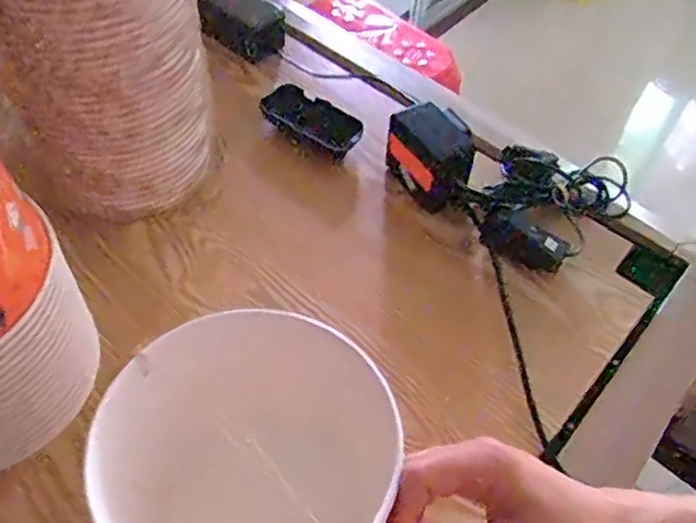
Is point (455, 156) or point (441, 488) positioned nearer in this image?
point (441, 488)

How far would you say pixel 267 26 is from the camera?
0.738 m

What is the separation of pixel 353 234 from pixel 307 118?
0.460 feet

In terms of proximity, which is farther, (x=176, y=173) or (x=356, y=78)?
(x=356, y=78)

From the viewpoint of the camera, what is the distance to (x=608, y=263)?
0.605 meters

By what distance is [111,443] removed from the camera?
343 mm

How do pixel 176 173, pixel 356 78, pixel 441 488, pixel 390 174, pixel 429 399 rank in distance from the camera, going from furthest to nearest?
pixel 356 78
pixel 390 174
pixel 176 173
pixel 429 399
pixel 441 488

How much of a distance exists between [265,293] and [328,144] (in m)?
0.177

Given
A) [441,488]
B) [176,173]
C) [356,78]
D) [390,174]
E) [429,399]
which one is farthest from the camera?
[356,78]

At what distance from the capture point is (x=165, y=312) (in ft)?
1.820

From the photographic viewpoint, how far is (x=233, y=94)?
69.1cm

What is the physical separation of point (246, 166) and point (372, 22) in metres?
0.587

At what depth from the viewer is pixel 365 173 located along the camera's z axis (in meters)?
0.665

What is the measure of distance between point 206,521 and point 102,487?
0.206 ft

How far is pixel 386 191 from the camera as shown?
655 mm

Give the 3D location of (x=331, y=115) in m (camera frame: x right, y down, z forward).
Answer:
(-0.017, -0.150, 0.678)

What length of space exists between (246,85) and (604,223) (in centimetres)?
39.6

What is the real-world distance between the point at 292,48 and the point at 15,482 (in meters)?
0.526

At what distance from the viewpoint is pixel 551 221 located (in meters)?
0.601

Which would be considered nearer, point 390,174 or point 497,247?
point 497,247

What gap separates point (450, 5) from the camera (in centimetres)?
233.6

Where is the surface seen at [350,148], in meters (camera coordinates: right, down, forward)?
(0.002, -0.112, 0.655)

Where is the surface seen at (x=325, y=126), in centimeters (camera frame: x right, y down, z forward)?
(-2.3, -13.7, 67.1)
